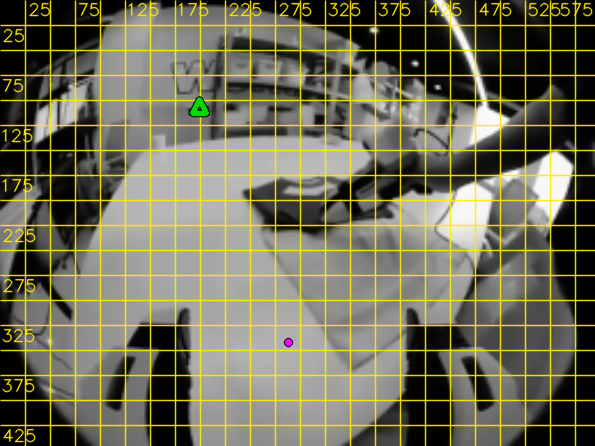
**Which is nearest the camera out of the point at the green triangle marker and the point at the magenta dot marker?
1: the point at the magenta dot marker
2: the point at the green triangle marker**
1

